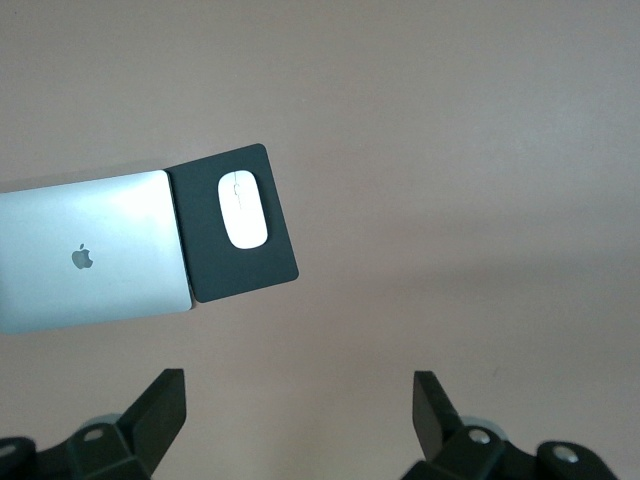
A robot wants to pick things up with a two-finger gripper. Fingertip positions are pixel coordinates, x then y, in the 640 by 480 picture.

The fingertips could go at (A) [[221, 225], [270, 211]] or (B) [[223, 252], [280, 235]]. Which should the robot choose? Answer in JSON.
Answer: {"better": "A", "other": "off_balance"}

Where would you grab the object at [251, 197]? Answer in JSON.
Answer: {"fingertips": [[218, 216], [270, 203]]}

